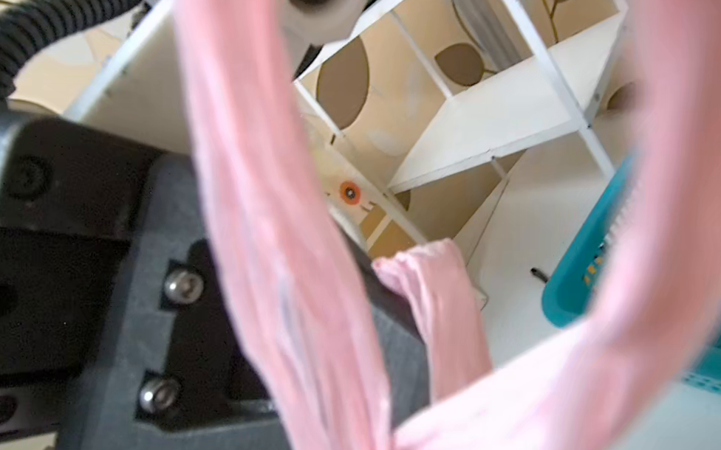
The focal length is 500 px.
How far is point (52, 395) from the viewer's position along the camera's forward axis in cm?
12.0

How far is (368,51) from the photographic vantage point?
77.9cm

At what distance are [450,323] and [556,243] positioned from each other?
538 mm

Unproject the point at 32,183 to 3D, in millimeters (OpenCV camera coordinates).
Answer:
(-57, -7, 100)

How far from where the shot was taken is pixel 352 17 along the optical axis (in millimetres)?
139

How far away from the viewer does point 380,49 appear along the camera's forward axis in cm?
78.5

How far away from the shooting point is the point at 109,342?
4.52 inches

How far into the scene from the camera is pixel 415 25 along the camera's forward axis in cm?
80.4

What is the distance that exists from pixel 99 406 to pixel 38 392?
1.5 centimetres

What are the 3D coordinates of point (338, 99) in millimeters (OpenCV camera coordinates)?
(-26, -182, 772)

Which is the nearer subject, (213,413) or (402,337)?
(402,337)

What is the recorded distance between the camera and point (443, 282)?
0.097 metres

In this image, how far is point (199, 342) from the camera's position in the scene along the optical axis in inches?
4.55

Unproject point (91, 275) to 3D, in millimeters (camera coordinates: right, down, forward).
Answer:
(-55, 10, 116)

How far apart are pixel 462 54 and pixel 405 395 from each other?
2.694 ft

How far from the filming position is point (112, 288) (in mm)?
117

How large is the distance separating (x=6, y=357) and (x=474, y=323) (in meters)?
0.090

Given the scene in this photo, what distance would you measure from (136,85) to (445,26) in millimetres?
778

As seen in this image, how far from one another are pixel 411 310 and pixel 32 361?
7.6 centimetres
